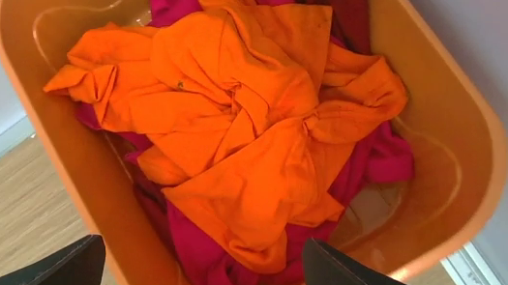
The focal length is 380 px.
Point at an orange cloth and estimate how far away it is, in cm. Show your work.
Position in the image: (254, 109)
Opposite edges: (159, 184), (318, 5)
Apparent size = √((318 − 159)² + (184 − 5)²) = 239 px
True size ≈ 20.4 cm
Distance from the camera = focal length × true size / apparent size = 380 × 20.4 / 239 = 32.4 cm
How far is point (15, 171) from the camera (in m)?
0.503
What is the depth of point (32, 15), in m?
0.350
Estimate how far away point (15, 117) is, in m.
0.498
